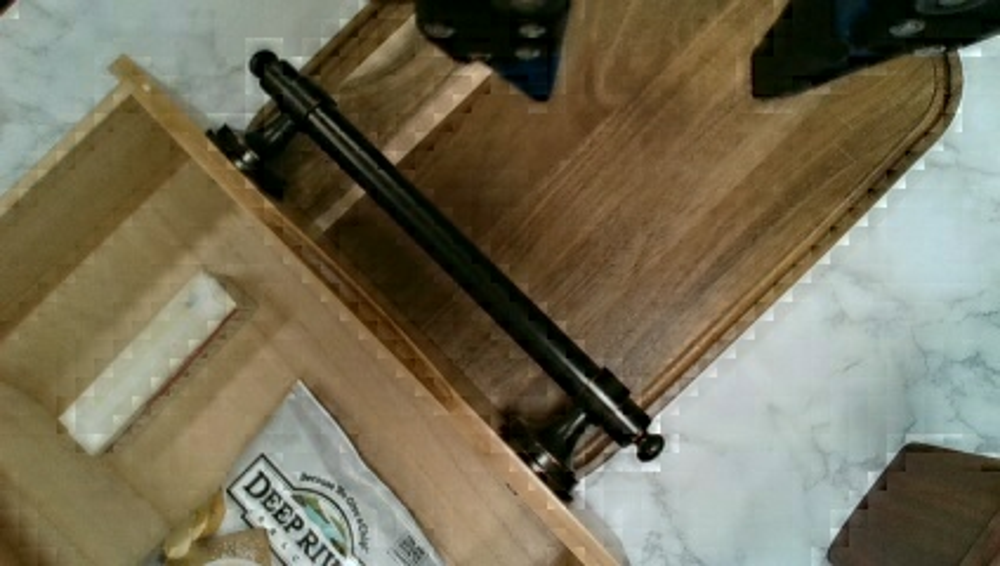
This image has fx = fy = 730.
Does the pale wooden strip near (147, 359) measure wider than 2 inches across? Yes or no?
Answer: no
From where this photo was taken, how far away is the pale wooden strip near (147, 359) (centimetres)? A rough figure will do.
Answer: approx. 40 centimetres
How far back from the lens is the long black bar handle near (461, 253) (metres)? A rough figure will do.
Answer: approx. 0.38 metres
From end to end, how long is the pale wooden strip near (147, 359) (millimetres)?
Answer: approx. 110 millimetres
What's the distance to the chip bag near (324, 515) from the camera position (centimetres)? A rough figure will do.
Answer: approx. 39 centimetres
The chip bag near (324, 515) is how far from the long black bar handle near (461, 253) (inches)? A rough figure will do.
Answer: approx. 6 inches
